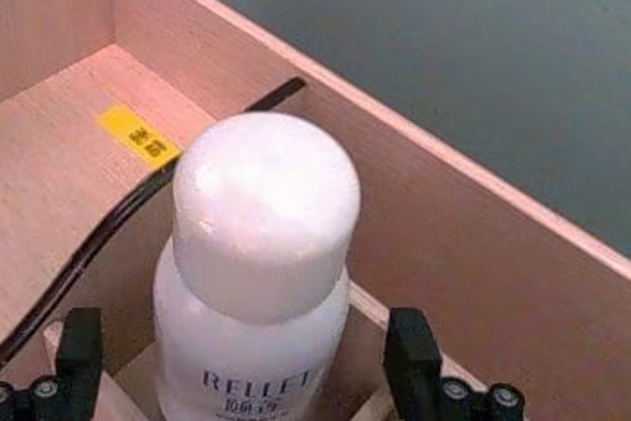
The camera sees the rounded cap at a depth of 13 cm.
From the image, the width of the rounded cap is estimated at 3 cm.
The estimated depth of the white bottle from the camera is 13 cm.
